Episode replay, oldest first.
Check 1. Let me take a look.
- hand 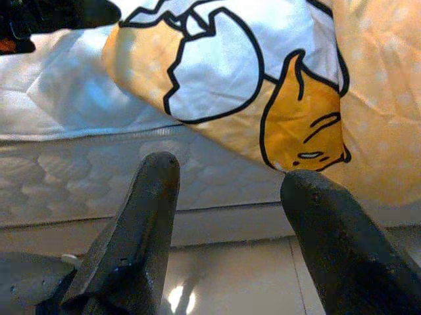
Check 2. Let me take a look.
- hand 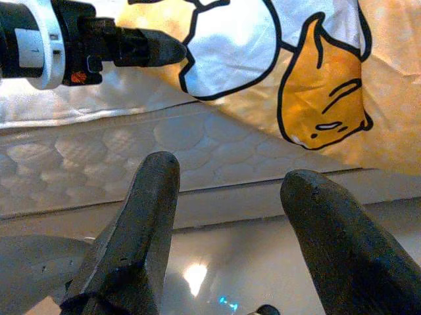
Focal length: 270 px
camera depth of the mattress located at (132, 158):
387 millimetres
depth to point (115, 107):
310 millimetres
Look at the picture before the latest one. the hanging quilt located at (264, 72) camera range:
269 millimetres
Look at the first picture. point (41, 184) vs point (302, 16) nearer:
point (302, 16)
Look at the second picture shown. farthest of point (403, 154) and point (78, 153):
point (78, 153)
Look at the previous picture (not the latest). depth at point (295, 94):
280 millimetres
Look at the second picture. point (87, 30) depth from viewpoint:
187 millimetres
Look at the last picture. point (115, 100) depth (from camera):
304 millimetres
